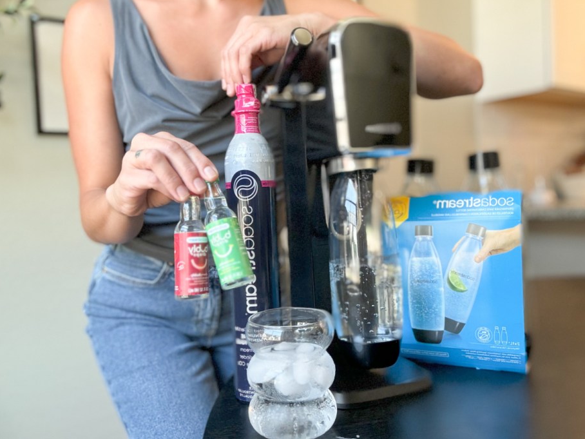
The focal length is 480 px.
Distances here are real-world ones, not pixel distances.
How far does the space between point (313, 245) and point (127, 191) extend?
0.25 metres

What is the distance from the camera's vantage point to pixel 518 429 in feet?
1.58

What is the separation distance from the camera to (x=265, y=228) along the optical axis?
22.7 inches

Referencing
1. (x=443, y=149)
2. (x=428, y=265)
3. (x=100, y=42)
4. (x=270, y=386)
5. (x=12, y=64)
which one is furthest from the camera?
(x=443, y=149)

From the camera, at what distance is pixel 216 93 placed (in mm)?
809

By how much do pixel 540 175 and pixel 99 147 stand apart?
2618mm

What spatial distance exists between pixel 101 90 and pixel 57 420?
4.36 ft

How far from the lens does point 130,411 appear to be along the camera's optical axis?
0.72 m

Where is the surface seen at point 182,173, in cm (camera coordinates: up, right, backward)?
(5, -12, -53)

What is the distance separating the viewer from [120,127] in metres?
0.85

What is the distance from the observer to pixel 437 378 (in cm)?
62

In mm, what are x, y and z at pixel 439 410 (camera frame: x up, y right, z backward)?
(-209, 161, -529)

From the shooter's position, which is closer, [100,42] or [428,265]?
[428,265]

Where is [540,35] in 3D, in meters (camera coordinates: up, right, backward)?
(0.86, 1.16, -2.25)

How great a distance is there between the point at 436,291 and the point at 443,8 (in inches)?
82.2

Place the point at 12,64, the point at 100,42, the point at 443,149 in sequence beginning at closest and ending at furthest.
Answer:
1. the point at 100,42
2. the point at 12,64
3. the point at 443,149

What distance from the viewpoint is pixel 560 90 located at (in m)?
2.36

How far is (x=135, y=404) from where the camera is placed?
72 cm

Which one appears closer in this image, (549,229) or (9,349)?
(9,349)

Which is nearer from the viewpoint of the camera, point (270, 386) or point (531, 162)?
point (270, 386)

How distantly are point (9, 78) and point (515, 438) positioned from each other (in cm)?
175

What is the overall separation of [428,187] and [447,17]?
1728 mm

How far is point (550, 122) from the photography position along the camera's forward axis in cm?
282
